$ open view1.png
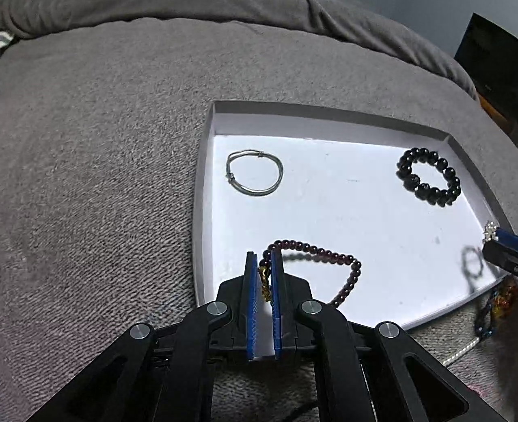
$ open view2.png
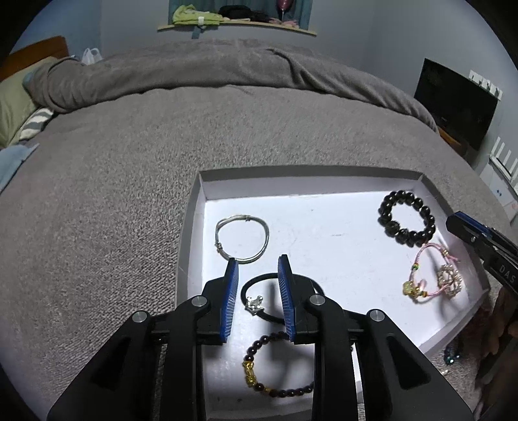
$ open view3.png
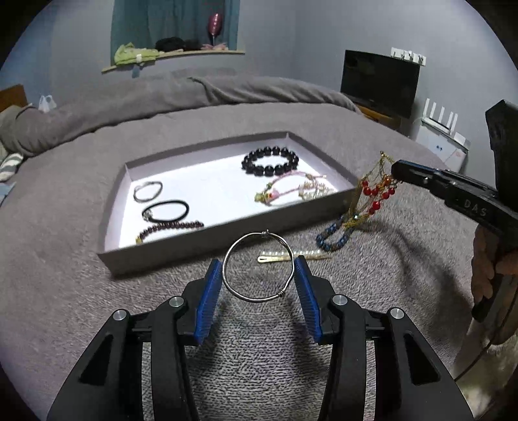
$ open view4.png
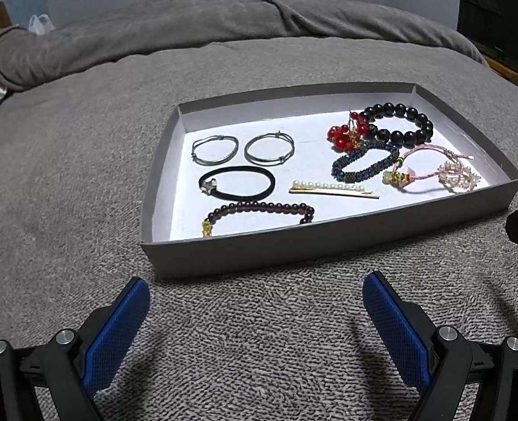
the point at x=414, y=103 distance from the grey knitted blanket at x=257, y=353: 33 centimeters
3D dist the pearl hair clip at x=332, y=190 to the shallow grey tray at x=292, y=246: 7 centimeters
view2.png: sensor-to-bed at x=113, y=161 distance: 23 centimeters
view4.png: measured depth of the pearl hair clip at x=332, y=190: 20 centimeters
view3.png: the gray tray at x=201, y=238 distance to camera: 16 centimeters
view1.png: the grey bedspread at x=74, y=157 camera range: 17 centimeters
